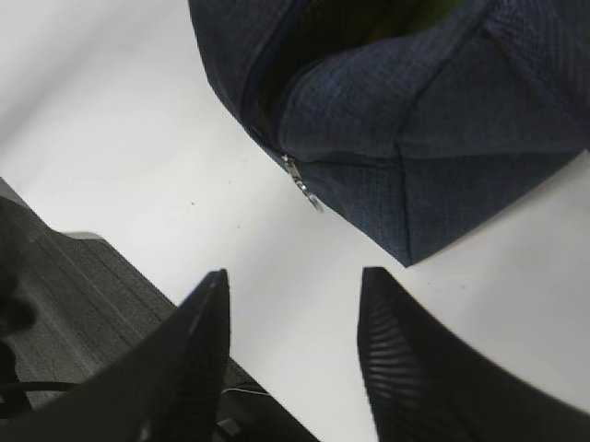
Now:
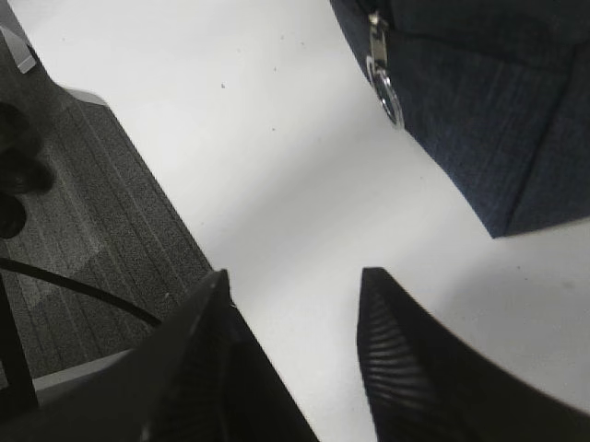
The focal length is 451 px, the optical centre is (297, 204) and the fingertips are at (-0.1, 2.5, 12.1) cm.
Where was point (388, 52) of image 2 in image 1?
[300, 172]
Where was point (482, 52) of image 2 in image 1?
[352, 164]
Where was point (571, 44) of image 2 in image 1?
[395, 153]
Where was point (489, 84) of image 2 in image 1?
[361, 180]
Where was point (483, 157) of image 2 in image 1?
[376, 219]
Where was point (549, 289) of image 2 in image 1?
[452, 292]
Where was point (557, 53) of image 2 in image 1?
[390, 159]
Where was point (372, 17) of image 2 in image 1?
[284, 157]
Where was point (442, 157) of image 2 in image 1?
[356, 223]
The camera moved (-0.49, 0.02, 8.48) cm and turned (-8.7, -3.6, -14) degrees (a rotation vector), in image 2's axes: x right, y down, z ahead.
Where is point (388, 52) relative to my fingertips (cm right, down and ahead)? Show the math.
In image 1: (300, 172)
Lens distortion: small
Without the rotation = (300, 172) rotated by (8.7, 3.6, 14) degrees = (345, 108)
Shift in y = 108 − 52 = 56 px
Pixels from centre = 108 − 204 = -96 px
Depth = (focal length × move down − pixels from centre × move ahead) / shift = (451 × 0.02 − (-96) × 8.48) / 56 = (9.02 − (-814.08)) / 56 = 823.1 / 56 = 14.7 cm
Right of the camera = (x − centre x) × depth / focal length = (388 − 297) × 14.7 / 451 = 3.0 cm
Down from the camera = (y − centre y) × depth / focal length = (52 − 204) × 14.7 / 451 = -5.0 cm
Offset = (right, down, depth) − fingertips = (3.0, -5.0, 14.7) − (-0.1, 2.5, 12.1) = (3.1, -7.5, 2.6) cm
If I closed now, would that point be between the fingertips? no
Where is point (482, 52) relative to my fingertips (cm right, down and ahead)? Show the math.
In image 1: (352, 164)
Lens distortion: small
Without the rotation = (352, 164) rotated by (8.7, 3.6, 14) degrees = (399, 112)
Shift in x = 399 − 482 = -83 px
Pixels from centre = 399 − 297 = 102 px
Depth = (focal length × move right − pixels from centre × move ahead) / shift = (451 × (-0.49) − 102 × 8.48) / (-83) = (-220.99 − 864.96) / (-83) = -1085.95 / (-83) = 13.1 cm
Right of the camera = (x − centre x) × depth / focal length = (482 − 297) × 13.1 / 451 = 5.4 cm
Down from the camera = (y − centre y) × depth / focal length = (52 − 204) × 13.1 / 451 = -4.4 cm
Offset = (right, down, depth) − fingertips = (5.4, -4.4, 13.1) − (-0.1, 2.5, 12.1) = (5.5, -6.9, 1.0) cm
If I closed now, would that point be between the fingertips? no
